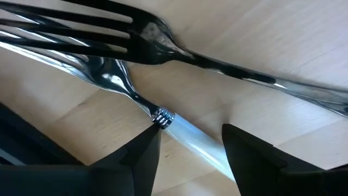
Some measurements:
the all-metal dark fork near (155, 44) from fingertips, gripper axes (mm; positive means right and down and forward): -19, -51, -11
